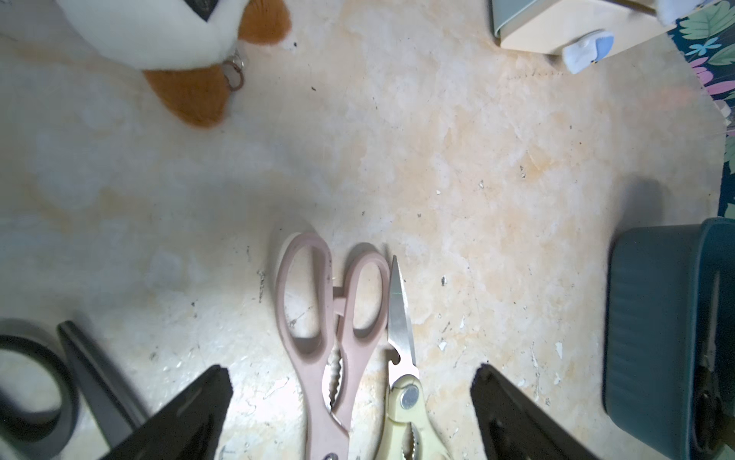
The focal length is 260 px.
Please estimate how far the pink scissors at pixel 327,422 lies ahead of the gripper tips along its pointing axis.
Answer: approximately 2.3 centimeters
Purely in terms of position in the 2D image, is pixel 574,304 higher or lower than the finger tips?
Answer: higher
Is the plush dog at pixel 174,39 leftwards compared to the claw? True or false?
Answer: true
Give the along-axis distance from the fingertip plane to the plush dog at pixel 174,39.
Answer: approximately 5.5 centimeters
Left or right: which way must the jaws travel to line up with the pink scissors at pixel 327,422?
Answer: left
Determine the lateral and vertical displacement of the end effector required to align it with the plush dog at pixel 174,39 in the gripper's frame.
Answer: left: 6.9 centimeters and up: 10.5 centimeters
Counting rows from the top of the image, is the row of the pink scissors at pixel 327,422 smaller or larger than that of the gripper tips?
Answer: larger
